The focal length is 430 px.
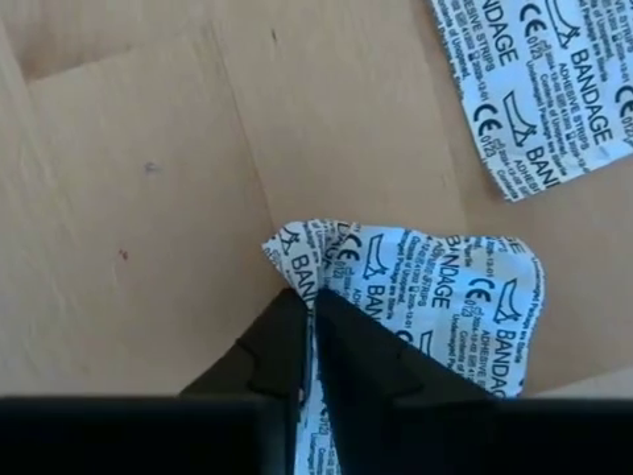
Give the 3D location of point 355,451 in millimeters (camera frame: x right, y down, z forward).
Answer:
(7, 38, 78)

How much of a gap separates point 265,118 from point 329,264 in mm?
38

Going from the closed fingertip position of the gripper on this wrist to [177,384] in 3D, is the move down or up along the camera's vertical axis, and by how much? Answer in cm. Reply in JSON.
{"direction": "down", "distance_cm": 2.0}

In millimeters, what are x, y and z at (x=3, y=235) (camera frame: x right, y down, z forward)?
(-77, 0, 98)

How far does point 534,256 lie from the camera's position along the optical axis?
0.365 feet

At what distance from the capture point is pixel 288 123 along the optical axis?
0.336ft

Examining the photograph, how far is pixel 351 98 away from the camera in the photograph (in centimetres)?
10.3

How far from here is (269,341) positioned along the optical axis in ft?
0.246

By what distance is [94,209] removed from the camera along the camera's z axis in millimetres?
100

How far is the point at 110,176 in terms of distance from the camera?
0.325ft

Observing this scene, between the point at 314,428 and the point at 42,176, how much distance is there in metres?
0.090

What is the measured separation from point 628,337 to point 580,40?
0.076 m

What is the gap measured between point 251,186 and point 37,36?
6.1cm

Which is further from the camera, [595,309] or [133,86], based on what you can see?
[595,309]

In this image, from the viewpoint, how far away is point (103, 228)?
10.1 cm

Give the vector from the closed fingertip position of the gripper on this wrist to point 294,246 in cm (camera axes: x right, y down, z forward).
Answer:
(-0.4, -1.6, -0.8)

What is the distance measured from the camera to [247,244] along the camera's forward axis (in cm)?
10.5

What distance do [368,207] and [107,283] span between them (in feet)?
0.222

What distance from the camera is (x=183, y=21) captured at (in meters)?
0.096

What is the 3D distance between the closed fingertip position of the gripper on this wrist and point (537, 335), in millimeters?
59

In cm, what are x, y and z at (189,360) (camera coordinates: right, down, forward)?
(-3.3, 3.2, 10.8)

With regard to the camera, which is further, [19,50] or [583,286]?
[583,286]

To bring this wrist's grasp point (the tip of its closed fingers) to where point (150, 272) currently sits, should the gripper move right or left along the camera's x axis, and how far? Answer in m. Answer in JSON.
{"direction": "left", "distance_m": 0.040}
